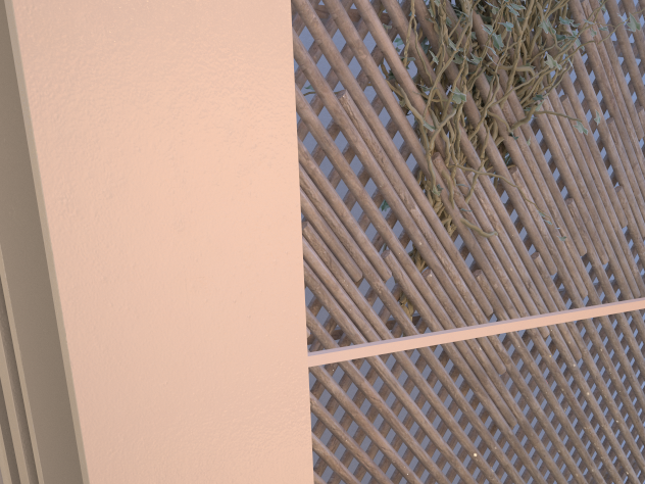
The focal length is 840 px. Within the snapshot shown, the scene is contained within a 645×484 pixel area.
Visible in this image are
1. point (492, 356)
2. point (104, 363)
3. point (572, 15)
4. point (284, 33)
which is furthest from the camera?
point (572, 15)

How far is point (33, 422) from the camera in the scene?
50cm

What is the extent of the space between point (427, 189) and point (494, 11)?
0.48 metres

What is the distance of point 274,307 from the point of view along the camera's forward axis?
0.51 metres

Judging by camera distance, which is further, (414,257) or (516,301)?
(516,301)

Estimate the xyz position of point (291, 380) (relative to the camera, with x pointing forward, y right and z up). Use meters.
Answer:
(0.52, -0.02, -0.08)

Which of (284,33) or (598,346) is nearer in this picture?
(284,33)

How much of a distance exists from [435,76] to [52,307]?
90.9 inches

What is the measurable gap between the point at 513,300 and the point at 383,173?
28.9 inches

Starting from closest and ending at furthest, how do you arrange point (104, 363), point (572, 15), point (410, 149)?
point (104, 363), point (410, 149), point (572, 15)

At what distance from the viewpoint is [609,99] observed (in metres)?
3.35

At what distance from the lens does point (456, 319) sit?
282 cm

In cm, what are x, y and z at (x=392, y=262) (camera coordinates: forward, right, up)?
(262, 20, -6)

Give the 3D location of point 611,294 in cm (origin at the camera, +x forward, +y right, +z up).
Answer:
(344, 108, -20)

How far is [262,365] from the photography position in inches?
19.8

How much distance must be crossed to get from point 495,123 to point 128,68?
101 inches

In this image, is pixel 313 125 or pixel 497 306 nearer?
pixel 313 125

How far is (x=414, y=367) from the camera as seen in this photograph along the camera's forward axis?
2.69m

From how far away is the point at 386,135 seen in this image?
2.60 meters

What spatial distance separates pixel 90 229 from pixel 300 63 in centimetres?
200

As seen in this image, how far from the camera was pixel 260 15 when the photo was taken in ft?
1.67

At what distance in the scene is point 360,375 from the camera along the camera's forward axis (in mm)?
2523

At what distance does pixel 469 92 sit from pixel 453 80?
0.10 metres
